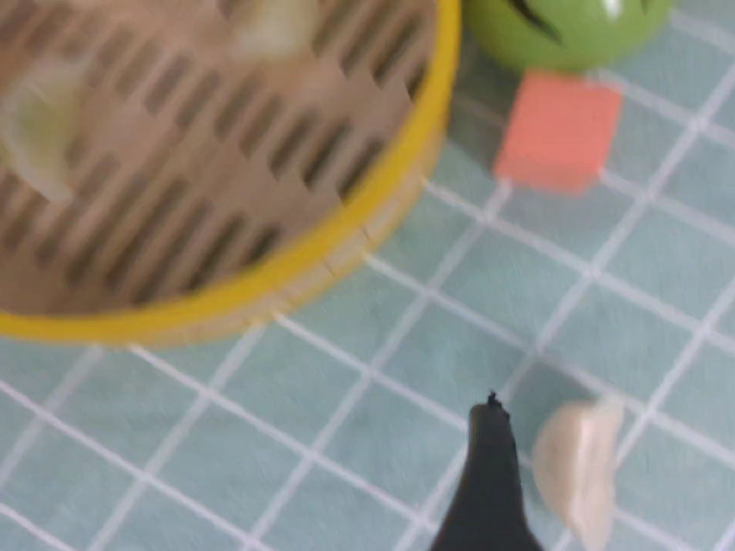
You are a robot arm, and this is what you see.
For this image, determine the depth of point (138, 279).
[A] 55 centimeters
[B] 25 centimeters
B
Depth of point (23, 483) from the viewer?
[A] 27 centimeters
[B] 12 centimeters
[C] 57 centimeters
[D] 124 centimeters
A
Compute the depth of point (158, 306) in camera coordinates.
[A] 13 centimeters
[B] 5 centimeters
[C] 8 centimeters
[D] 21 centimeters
D
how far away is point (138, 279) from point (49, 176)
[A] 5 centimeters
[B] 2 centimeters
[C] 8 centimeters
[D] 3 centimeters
A
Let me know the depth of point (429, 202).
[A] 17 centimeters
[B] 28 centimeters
B
